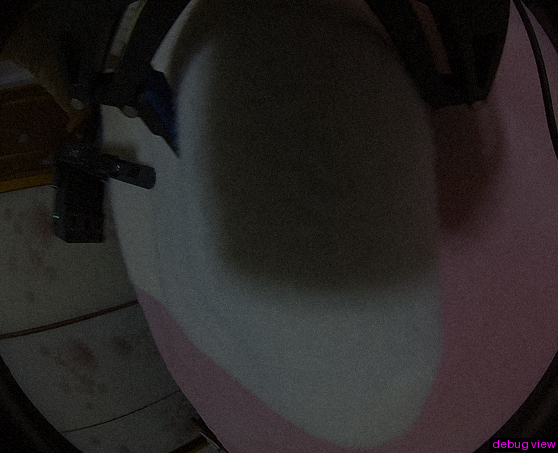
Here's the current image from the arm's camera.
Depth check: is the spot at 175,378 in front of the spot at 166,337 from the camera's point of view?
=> no
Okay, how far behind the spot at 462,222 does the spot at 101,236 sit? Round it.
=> I'd say 15 centimetres.
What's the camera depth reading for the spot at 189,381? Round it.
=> Roughly 34 centimetres from the viewpoint.
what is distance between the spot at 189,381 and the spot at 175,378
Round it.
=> About 15 centimetres, straight-line.
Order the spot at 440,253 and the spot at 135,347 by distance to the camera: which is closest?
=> Looks like the spot at 440,253.
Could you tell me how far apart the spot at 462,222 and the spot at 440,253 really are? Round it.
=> Straight line: 2 centimetres.
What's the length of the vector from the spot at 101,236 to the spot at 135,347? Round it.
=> About 120 centimetres, straight-line.
